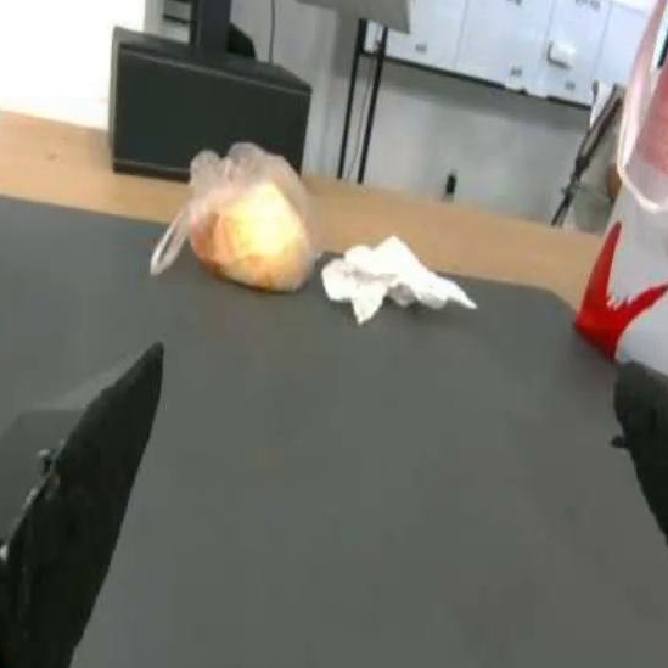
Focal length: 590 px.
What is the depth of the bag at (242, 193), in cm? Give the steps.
True span ≈ 10.7 cm
Opposite edges: (231, 278), (249, 143)
Apparent span = √((249 - 231)² + (278 - 143)²) = 136 px
Distance = focal length × true span / apparent span = 590 × 10.7 / 136 = 46.4 cm
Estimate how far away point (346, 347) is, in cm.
41.4
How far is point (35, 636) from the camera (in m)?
0.081
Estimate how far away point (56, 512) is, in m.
0.086
